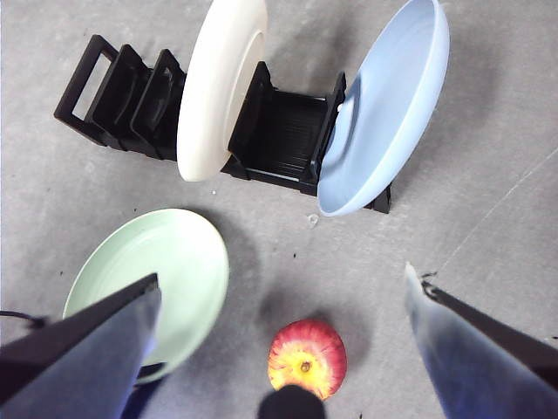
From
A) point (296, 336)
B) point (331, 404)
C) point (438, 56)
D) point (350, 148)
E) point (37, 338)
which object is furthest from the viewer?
point (350, 148)

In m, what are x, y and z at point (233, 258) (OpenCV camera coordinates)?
(-0.059, 0.057, 0.442)

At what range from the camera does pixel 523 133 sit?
0.40 metres

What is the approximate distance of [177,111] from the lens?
51.1cm

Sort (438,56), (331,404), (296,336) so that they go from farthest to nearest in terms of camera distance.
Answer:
(331,404) → (296,336) → (438,56)

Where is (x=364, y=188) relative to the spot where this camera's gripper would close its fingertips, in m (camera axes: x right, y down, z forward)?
(0.056, -0.040, 0.144)

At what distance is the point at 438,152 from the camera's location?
0.42 meters

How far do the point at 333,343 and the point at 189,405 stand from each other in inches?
7.06

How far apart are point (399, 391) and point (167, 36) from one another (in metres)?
0.54

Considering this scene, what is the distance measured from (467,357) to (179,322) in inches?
14.98

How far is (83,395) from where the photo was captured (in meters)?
0.09

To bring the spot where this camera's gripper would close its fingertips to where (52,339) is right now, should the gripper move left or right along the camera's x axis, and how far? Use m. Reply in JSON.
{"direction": "left", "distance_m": 0.049}

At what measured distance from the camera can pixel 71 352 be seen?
0.08m

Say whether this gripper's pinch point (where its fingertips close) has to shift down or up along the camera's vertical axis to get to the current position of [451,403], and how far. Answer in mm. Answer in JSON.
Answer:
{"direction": "down", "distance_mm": 26}

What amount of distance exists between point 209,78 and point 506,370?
0.886 feet

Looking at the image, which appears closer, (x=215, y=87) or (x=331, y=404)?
(x=215, y=87)

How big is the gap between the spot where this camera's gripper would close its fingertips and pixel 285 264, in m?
0.29

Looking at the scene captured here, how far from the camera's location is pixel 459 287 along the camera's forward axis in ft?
1.23

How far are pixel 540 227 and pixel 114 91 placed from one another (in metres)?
0.49

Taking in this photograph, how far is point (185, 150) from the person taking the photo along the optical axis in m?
0.32

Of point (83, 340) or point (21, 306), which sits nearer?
point (83, 340)

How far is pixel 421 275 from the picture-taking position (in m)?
0.39

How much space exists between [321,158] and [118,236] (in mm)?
256

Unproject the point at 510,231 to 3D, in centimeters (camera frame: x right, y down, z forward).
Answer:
(21.4, 2.2, 37.7)

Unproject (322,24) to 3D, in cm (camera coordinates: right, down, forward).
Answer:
(4.6, -23.6, 50.6)

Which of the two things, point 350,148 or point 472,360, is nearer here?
point 472,360

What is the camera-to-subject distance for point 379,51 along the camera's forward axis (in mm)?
396
